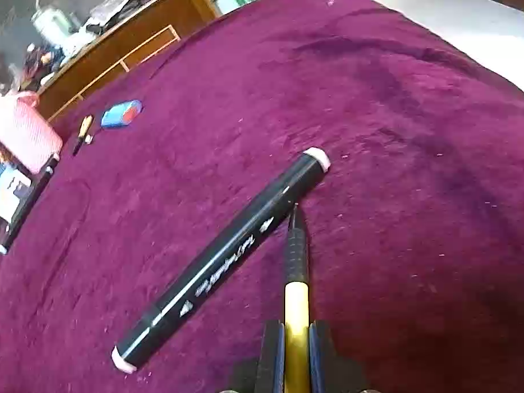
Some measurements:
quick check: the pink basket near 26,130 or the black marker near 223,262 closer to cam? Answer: the black marker
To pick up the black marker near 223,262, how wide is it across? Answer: 1.7 cm
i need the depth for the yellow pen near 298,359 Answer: 11.3 cm
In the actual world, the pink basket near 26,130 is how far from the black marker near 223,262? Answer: 50.5 cm
